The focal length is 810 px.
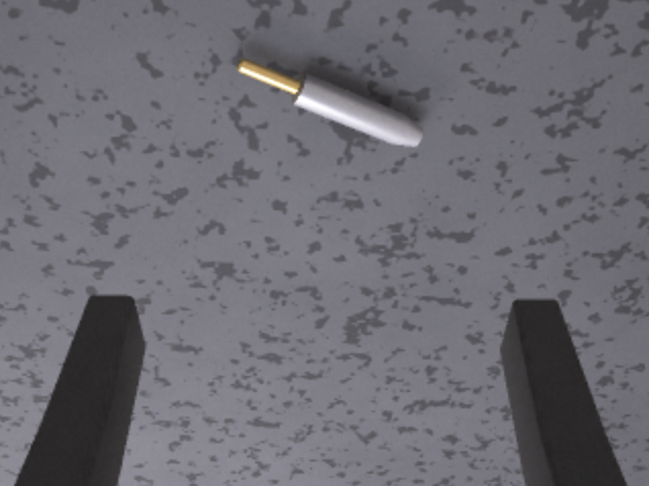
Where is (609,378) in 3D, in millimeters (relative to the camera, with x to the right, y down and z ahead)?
(119, 56, 338)

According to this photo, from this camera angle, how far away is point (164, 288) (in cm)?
29.1

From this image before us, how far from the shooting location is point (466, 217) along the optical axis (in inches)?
10.57

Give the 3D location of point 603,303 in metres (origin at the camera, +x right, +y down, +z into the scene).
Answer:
(0.104, 0.022, 0.302)

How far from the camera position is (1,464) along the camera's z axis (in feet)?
1.235

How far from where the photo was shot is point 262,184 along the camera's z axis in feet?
0.840

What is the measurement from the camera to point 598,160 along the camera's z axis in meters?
0.252

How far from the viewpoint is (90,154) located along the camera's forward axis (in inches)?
9.66

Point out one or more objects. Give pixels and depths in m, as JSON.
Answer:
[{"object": "plug", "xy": [339, 105], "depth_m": 0.224}]

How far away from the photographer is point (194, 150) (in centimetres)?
24.5

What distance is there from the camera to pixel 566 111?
23.8 cm
